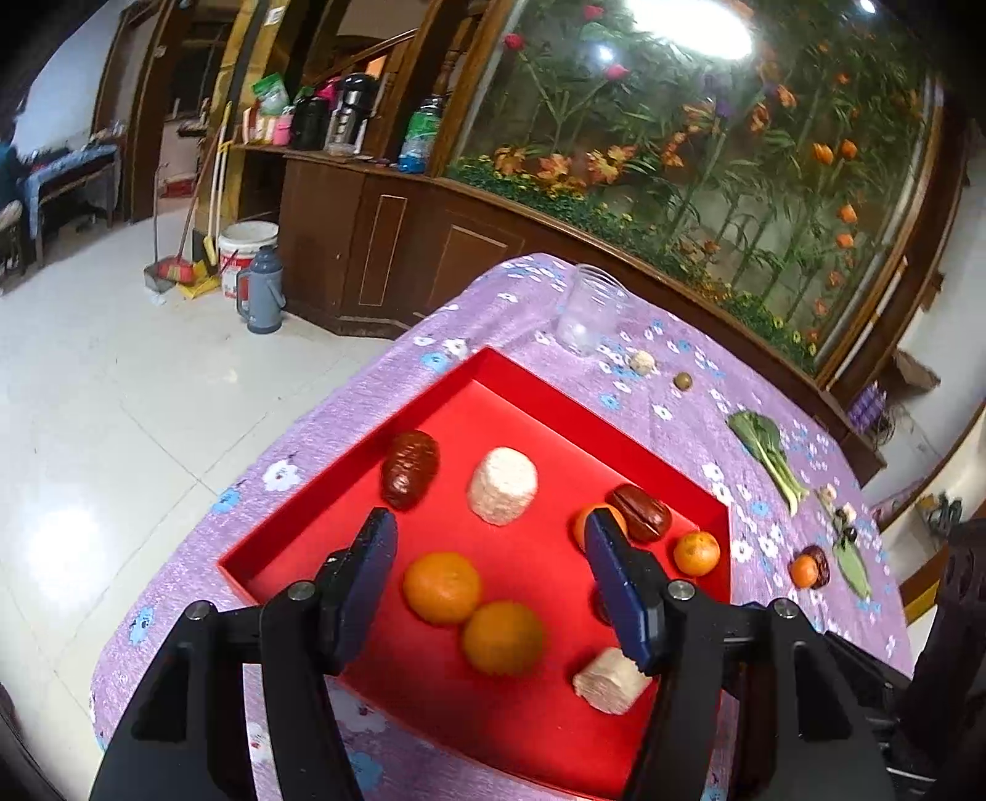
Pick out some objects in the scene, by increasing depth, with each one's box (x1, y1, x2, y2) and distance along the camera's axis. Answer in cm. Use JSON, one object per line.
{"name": "red tray", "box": [218, 349, 730, 798], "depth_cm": 13.0}
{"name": "beige cylindrical food piece", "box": [572, 648, 652, 715], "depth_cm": 13.1}
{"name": "orange fruit", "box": [461, 601, 545, 676], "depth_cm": 13.5}
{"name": "orange fruit", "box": [402, 552, 482, 625], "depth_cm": 14.4}
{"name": "dried red date", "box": [381, 431, 439, 511], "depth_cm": 18.6}
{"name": "beige cylindrical food piece", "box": [467, 447, 537, 526], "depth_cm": 19.4}
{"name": "orange fruit", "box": [673, 531, 720, 577], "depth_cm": 21.8}
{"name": "dried red date", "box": [608, 484, 672, 544], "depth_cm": 22.7}
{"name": "clear glass jar", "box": [555, 264, 627, 357], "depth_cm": 37.7}
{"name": "green leafy vegetable", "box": [727, 410, 810, 516], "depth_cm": 42.0}
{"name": "white bucket", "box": [217, 221, 279, 298], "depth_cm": 125.0}

